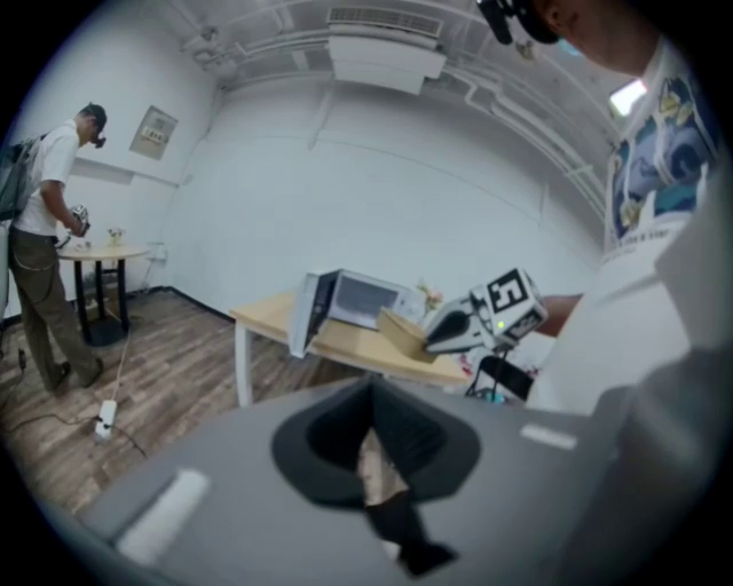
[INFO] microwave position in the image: (351, 303)
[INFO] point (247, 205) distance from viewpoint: 1.42 m
